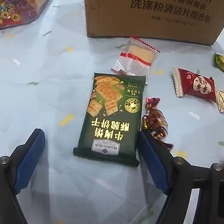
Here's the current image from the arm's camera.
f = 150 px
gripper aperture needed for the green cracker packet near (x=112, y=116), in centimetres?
4.5 cm
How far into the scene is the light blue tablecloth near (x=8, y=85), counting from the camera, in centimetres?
15.2 cm
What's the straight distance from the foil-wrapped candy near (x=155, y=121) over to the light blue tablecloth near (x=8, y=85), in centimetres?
15.7 cm
